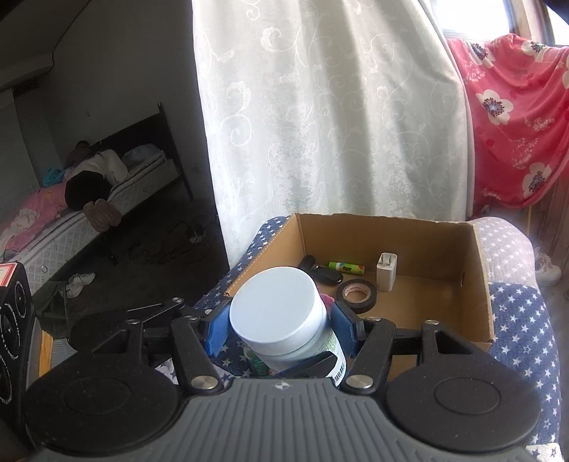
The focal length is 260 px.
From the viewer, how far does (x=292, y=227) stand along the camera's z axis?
44.8 centimetres

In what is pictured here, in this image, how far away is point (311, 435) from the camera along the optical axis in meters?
0.04

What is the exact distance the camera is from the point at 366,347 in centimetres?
7.3

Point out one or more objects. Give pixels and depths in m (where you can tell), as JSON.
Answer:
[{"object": "white charger", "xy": [386, 267], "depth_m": 0.383}, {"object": "green tube", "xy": [346, 267], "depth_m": 0.453}, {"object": "cardboard box", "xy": [477, 284], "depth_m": 0.257}, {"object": "bed", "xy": [76, 235], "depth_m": 1.369}, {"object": "white lace curtain", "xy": [319, 124]}, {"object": "blue star-patterned cloth", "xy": [515, 319]}]

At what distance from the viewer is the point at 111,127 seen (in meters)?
2.20

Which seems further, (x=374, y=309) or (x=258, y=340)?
(x=374, y=309)

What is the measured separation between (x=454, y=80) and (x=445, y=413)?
3.774 feet

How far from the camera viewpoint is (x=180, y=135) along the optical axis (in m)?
2.00

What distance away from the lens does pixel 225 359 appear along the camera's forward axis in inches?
13.80

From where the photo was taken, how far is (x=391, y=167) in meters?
1.00

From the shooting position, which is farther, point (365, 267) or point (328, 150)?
point (328, 150)

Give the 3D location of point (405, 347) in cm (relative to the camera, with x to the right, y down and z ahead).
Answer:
(4.2, 3.6, 7.9)

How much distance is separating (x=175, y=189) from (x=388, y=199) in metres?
1.90

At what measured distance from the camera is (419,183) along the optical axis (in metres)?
1.03

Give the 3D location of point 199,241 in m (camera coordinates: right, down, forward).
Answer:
(-0.537, -0.005, 1.655)

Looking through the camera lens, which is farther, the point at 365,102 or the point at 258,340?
the point at 365,102

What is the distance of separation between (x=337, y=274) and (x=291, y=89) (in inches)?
17.61

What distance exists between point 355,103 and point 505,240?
66.7 centimetres
